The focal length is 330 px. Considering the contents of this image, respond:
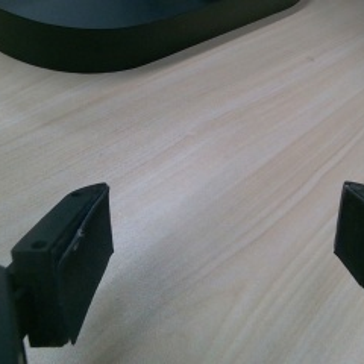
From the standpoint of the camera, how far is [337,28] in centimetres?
26.9

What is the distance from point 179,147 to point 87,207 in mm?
96

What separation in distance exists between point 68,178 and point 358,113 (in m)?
0.190

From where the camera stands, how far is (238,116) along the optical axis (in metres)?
0.195

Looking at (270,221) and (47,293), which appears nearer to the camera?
(47,293)

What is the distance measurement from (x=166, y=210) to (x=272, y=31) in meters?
0.175

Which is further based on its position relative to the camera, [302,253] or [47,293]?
[302,253]

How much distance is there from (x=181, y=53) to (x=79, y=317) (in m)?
0.179

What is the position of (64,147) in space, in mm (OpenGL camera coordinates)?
(-57, 17, -162)

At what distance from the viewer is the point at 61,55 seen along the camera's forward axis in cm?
17.7

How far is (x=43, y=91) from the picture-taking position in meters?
0.176

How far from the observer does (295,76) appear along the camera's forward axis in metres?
0.225

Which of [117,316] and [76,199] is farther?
[117,316]

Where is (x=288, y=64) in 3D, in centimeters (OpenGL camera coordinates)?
(7.6, 8.3, -23.0)

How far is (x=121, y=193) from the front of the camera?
15.5 centimetres

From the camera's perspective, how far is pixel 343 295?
5.86 inches

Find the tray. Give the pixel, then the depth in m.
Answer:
(99,38), 0.172 m

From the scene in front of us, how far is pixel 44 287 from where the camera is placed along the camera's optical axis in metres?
0.066
